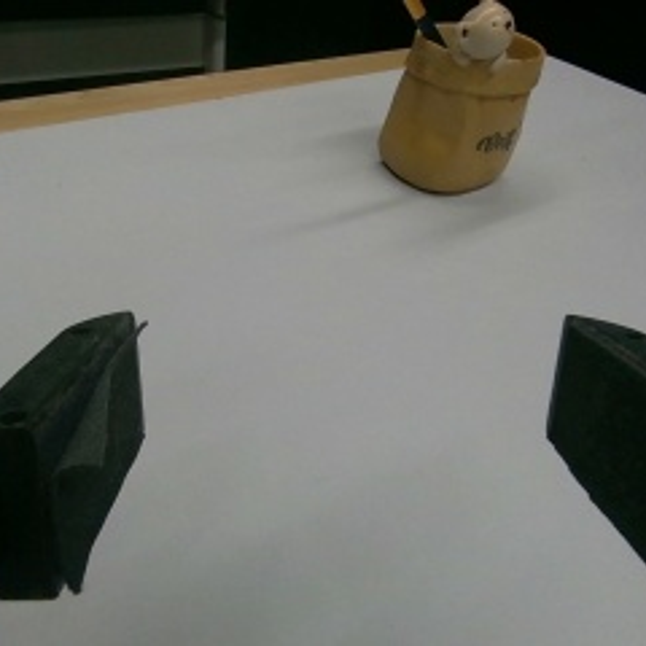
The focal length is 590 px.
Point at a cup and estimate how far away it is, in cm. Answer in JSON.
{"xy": [458, 114], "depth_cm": 31.8}
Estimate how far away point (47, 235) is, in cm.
27.9
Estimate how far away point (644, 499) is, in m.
0.08
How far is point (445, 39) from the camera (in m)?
0.31
